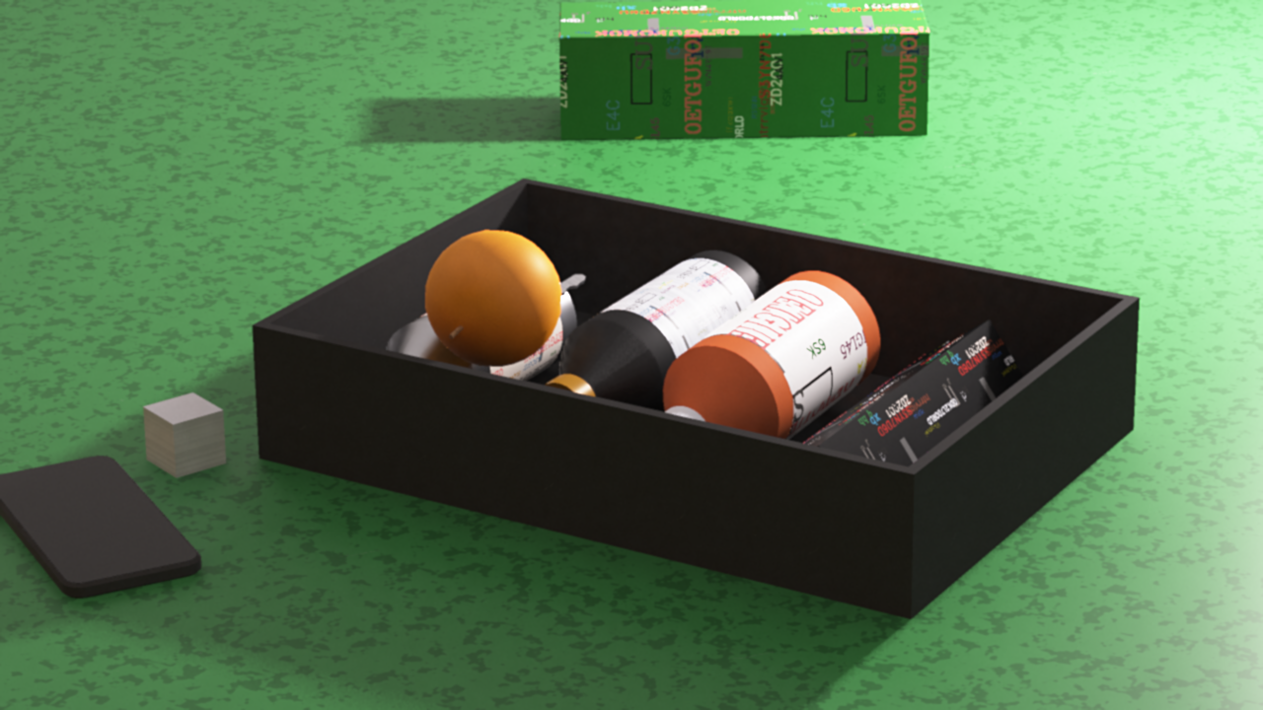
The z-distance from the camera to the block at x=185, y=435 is 1.88 meters.
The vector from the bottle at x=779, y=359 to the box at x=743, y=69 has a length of 0.54 meters.
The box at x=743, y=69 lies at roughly 2.36 meters from the camera.
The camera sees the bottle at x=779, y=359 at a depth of 1.85 meters.
